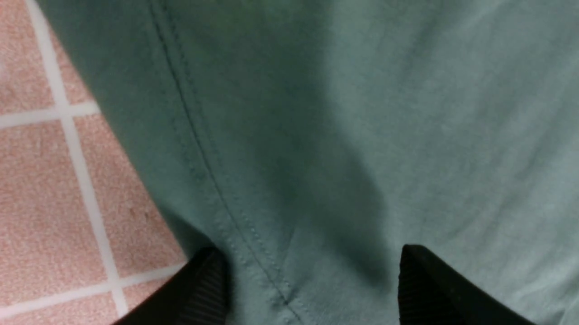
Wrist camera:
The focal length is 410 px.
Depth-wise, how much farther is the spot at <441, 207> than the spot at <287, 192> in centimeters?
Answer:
2.2 cm.
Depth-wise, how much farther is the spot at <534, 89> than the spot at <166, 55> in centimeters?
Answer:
3.9 cm.
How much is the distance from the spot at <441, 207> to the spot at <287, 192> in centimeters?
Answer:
5.6 cm.
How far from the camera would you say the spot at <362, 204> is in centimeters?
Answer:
12.7 cm.
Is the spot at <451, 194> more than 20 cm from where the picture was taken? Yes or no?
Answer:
No.
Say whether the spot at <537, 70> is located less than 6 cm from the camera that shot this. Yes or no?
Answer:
No.
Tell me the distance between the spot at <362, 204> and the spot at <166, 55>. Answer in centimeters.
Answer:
7.0 cm.
